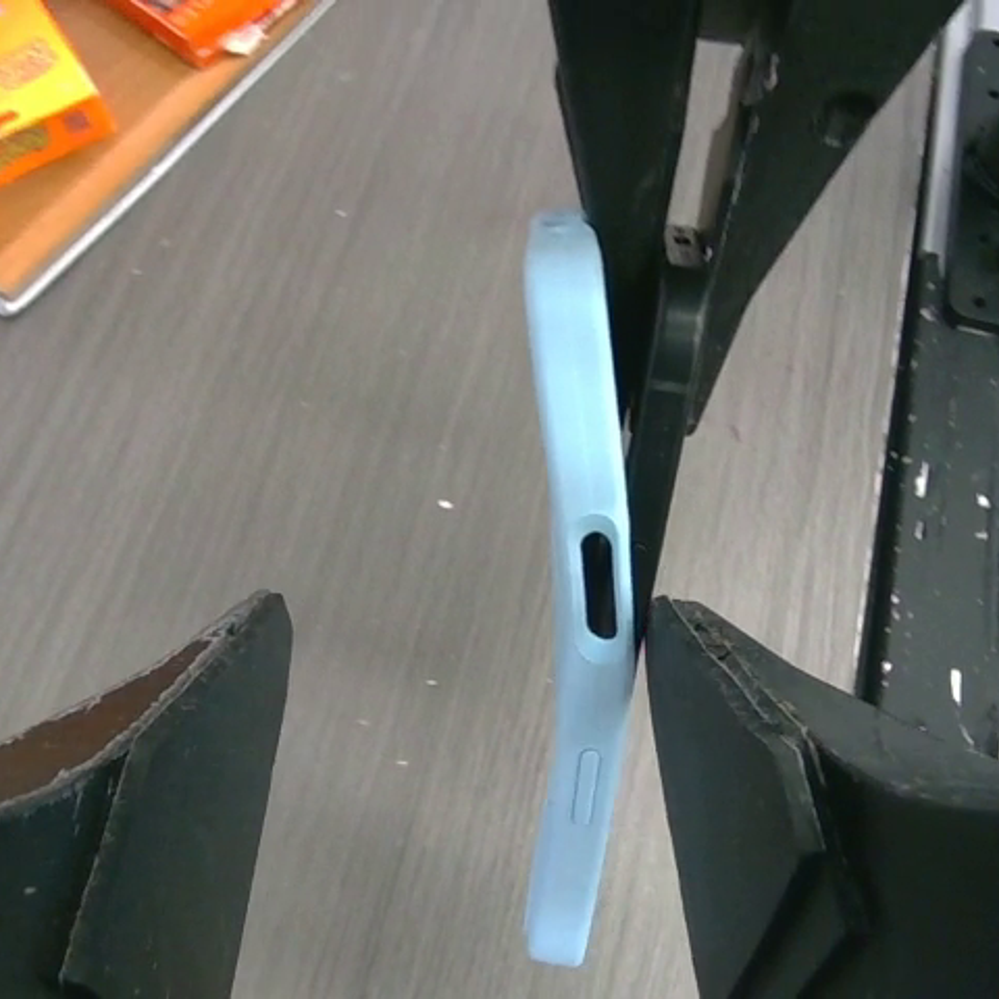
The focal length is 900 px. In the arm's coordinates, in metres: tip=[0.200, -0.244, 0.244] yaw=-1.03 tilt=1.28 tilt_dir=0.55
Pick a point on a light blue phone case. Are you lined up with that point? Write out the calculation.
Light blue phone case: pixel (567, 292)
Where the gripper would land if lowered straight down: (494, 776)
Gap right in the image ≈ 0.014 m
Gap up in the image ≈ 0.036 m
Image right, in the arm's axes = (cos(yaw), sin(yaw)) = (cos(-1.03), sin(-1.03)) = (0.515, -0.857)
Image up, in the arm's axes = (-sin(yaw), cos(yaw)) = (0.857, 0.515)
Move = gap right × image right + gap up × image up = 0.014 × (0.515, -0.857) + 0.036 × (0.857, 0.515) = (0.038, 0.007) m
Goal = tip + move = (0.200, -0.244) + (0.038, 0.007) = (0.238, -0.237) m
Length of the move = √(0.038² + 0.007²) = 0.039 m
Lined up (within 0.02 m)? 0.039 ≥ 0.02, so no
